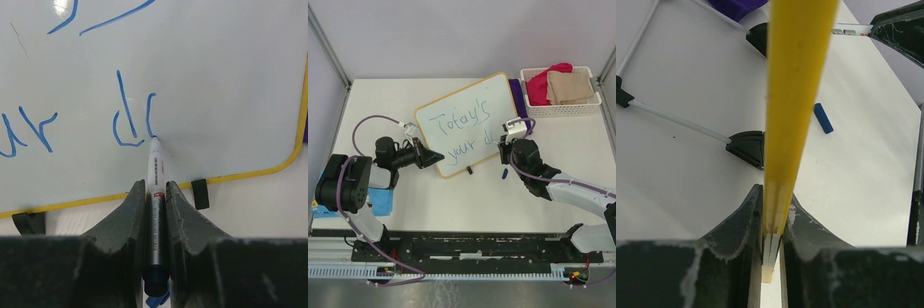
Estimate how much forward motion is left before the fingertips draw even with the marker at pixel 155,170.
0.012 m
